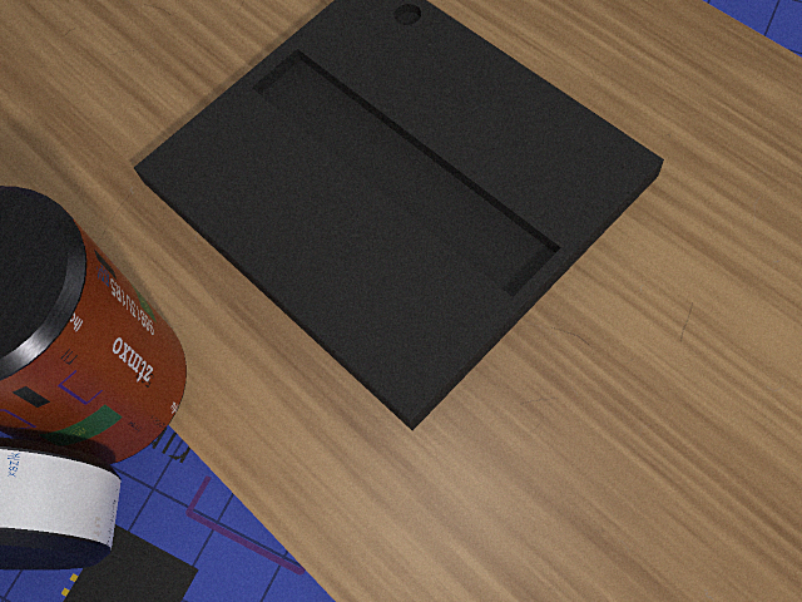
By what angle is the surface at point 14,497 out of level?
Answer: ~36 deg.
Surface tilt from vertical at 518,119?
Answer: ~90 deg.
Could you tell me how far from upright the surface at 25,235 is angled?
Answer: ~90 deg.
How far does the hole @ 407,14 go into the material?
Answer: ~0.2 in.
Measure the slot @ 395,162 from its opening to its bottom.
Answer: ~0.3 in.
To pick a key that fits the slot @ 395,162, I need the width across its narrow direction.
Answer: ~1.2 in.
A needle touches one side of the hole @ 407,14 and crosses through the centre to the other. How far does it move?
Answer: ~0.5 in.
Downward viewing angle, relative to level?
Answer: ~65 deg.
